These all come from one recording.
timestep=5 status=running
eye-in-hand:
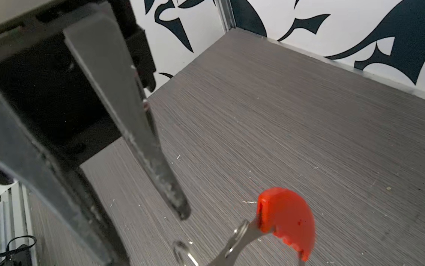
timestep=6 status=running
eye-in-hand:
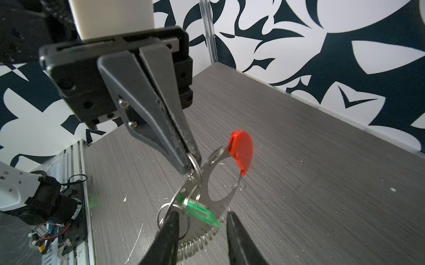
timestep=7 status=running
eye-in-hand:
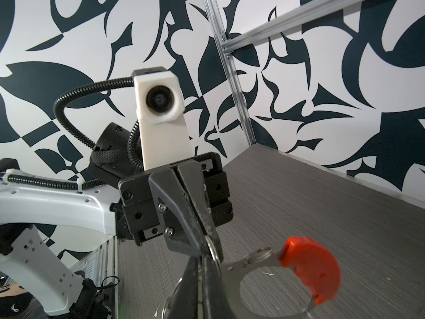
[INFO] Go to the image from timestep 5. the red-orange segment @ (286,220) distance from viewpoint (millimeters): 142
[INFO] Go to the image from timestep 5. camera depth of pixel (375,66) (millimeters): 517
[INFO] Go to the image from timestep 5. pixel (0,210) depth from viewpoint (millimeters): 620
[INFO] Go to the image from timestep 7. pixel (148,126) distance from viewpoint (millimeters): 144
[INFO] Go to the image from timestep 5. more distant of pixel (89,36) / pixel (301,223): pixel (301,223)
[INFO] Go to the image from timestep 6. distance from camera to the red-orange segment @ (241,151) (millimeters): 133
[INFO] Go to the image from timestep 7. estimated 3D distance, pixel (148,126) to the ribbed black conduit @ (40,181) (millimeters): 230
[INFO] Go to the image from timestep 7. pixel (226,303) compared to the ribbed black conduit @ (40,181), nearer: pixel (226,303)
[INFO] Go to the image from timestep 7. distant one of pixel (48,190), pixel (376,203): pixel (376,203)
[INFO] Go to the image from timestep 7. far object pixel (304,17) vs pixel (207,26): pixel (207,26)
